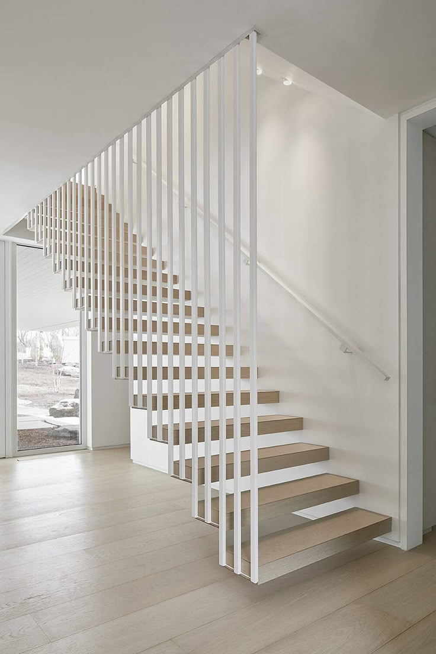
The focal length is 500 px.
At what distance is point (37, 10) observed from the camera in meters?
2.15

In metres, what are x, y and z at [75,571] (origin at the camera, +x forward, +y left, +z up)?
(2.60, 0.74, -1.26)

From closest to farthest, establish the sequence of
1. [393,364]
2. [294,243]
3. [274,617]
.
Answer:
[274,617] → [393,364] → [294,243]

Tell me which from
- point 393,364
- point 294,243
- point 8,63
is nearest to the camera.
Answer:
point 8,63

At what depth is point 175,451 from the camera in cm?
405

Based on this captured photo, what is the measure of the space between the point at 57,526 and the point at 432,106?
11.4ft

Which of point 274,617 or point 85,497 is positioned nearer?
point 274,617

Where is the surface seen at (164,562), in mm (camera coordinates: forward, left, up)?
(2697, 287, -1262)

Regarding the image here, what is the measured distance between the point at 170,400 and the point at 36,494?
201cm

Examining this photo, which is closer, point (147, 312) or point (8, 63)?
point (8, 63)

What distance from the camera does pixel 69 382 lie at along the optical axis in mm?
6312

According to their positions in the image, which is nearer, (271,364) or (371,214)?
(371,214)

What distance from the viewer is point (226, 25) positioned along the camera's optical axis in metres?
2.25

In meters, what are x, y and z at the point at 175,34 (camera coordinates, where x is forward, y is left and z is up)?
(2.31, 0.20, 1.34)

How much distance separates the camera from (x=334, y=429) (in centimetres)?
338

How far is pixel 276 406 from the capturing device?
3828mm

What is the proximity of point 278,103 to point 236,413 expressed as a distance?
2689mm

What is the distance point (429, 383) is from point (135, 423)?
3.18 metres

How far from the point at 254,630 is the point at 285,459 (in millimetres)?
1210

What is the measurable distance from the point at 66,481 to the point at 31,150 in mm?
2815

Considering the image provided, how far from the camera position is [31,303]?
6.09 metres

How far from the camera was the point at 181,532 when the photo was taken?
10.3 ft

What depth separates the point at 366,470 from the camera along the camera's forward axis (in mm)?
3166
